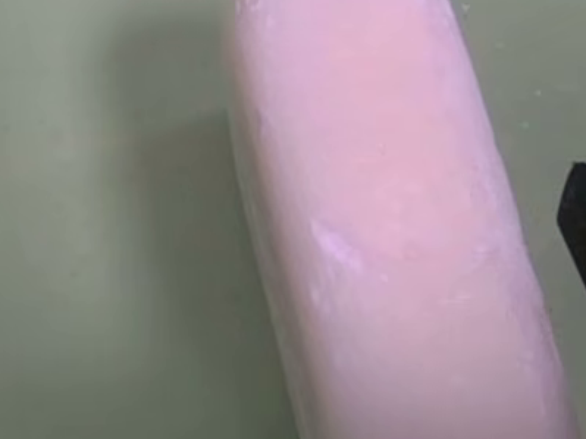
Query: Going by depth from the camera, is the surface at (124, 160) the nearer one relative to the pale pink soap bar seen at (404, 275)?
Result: No.
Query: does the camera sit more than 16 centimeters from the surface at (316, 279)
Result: No.
